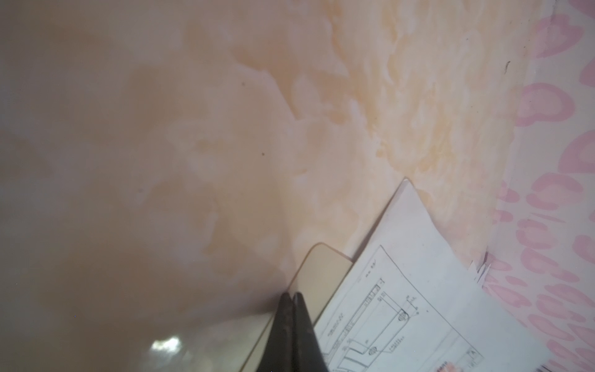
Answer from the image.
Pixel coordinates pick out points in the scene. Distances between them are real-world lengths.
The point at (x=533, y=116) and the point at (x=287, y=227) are 40cm apart.
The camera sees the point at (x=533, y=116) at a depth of 29cm.
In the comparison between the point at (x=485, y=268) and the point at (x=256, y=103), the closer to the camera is the point at (x=256, y=103).
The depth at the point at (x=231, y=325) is 8cm.
